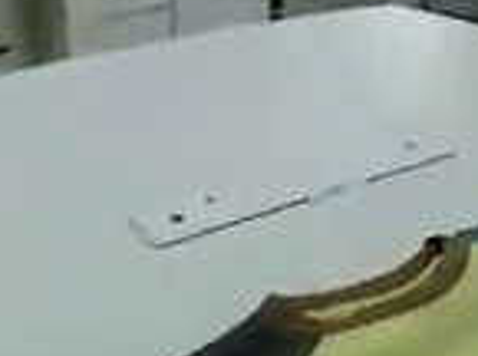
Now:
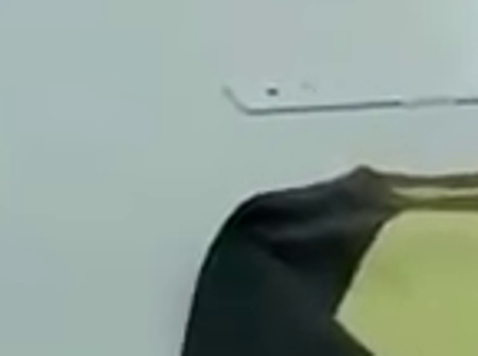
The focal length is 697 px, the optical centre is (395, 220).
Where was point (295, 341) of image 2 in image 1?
out of view
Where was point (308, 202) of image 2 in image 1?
out of view
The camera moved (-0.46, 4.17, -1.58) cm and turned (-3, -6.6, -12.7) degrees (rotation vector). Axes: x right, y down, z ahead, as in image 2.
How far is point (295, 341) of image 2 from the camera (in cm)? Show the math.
Match in image 1: out of view, so can't triangulate
Depth ≈ 26.2 cm
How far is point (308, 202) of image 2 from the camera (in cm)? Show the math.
Match in image 1: out of view, so can't triangulate
Depth ≈ 36.9 cm
